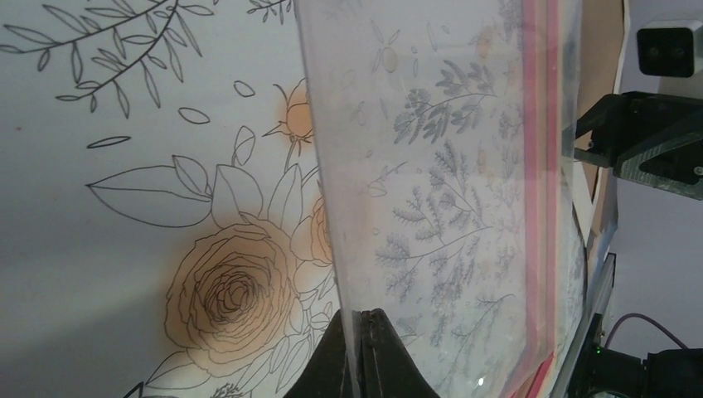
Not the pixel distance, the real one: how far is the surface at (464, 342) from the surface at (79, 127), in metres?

0.214 metres

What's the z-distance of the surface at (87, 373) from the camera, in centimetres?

7.3 centimetres

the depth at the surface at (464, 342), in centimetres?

21.4 centimetres

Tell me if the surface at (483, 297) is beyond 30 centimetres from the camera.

no

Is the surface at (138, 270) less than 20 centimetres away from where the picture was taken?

yes

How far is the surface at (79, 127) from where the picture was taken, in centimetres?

6.8 centimetres

